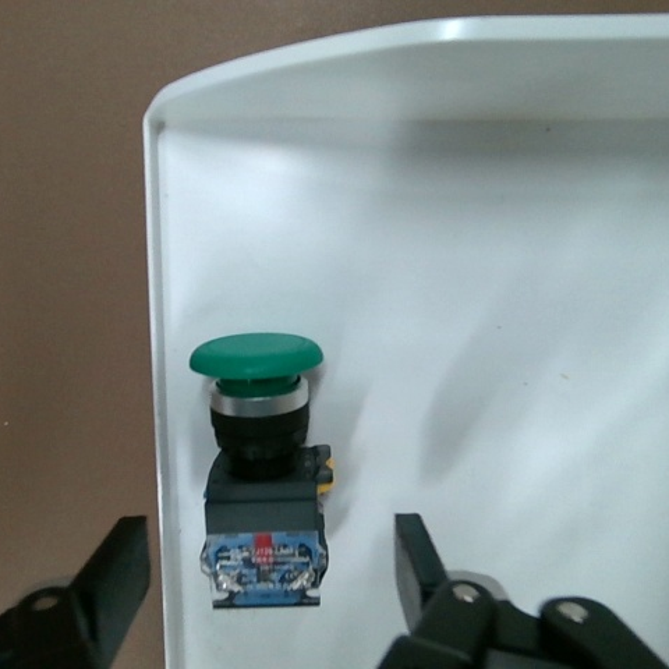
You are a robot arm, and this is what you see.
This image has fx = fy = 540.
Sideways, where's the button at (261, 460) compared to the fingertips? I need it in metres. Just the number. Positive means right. -0.006
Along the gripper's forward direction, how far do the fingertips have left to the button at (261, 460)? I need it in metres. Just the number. 0.047
